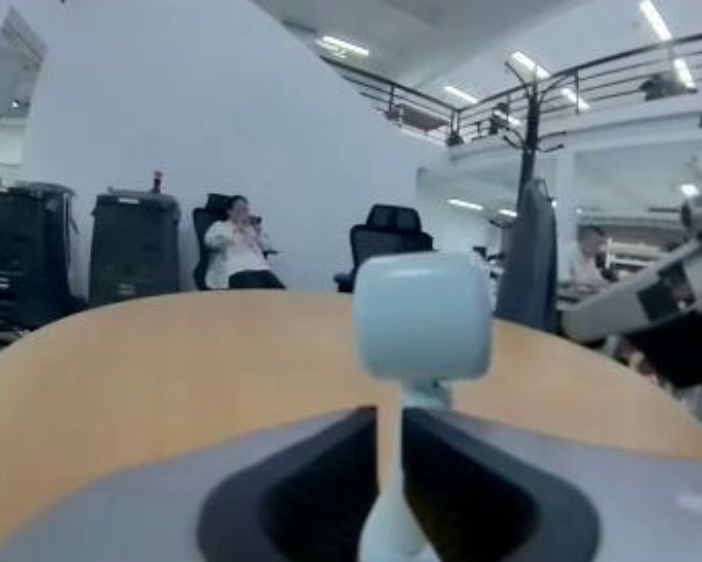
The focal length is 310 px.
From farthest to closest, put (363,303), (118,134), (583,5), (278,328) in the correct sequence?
(583,5) → (118,134) → (278,328) → (363,303)

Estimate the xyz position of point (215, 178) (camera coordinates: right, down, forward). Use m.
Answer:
(-0.989, -0.730, 2.089)

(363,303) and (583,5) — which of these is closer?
(363,303)

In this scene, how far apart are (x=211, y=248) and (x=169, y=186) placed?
569 mm

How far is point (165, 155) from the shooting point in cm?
191.9

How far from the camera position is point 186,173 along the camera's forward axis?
2000mm

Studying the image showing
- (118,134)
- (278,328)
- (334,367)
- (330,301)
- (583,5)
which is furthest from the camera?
(583,5)

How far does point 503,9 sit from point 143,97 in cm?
432.4

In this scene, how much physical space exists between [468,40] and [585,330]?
5.167 meters

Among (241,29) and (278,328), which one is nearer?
(278,328)

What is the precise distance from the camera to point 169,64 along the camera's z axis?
1.800m

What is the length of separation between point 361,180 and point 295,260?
900 mm

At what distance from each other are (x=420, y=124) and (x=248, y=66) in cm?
277.7

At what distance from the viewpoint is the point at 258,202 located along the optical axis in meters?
2.247

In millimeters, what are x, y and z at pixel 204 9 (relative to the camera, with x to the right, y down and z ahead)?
(-1178, -2060, 1794)

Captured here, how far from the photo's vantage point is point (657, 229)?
10.405 ft

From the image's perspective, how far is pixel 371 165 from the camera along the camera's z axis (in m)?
2.617

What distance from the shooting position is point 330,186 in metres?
2.475

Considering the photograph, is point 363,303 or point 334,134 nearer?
point 363,303

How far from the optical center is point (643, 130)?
1891 mm

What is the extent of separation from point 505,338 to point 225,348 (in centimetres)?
50.3

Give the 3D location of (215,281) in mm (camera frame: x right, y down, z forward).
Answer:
(-861, 6, 1900)

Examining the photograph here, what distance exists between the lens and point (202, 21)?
5.948ft
